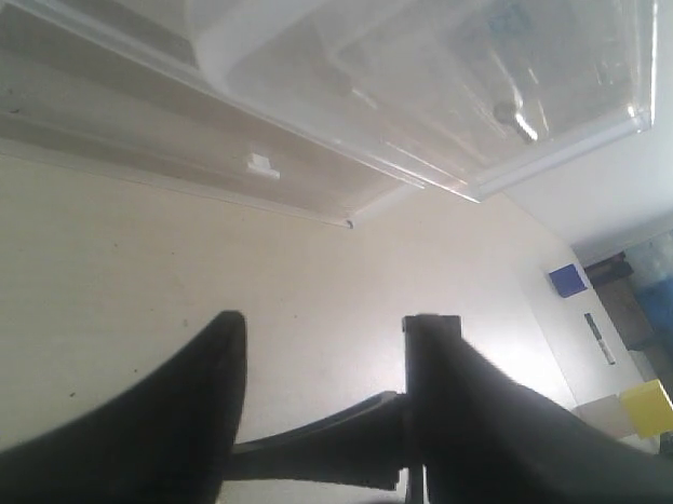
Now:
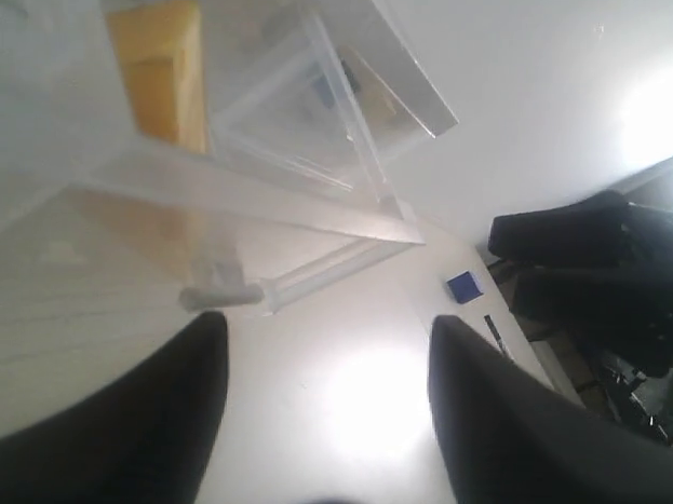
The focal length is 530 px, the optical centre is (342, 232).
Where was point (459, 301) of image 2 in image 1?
[561, 294]
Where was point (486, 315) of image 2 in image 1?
[587, 313]
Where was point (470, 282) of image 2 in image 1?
[574, 275]
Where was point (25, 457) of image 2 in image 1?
on the gripper
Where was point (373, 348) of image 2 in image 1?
[489, 320]
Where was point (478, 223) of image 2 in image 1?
[578, 219]
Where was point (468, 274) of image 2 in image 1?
[572, 267]
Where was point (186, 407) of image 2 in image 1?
on the gripper
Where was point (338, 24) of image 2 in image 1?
out of view
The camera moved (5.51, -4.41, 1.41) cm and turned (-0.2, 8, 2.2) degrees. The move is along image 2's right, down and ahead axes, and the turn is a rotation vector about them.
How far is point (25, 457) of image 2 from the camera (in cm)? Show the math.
In image 1: it moves with the camera, so can't triangulate
Depth ≈ 6.0 cm
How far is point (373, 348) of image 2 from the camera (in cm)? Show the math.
In image 1: (489, 320)
Lens distortion: small
Corrected for the turn = (489, 320) rotated by (0.2, -8, -2.2) degrees = (415, 311)
Parallax in x = 415 - 373 = 42 px
Pixels from centre = 415 - 342 = 73 px
Depth = (focal length · move right - pixels from centre · move ahead) / parallax = (530 · 5.51 - 73 · 1.41) / 42 = (2920.3 - 102.93) / 42 = 2817.37 / 42 = 67.1 cm
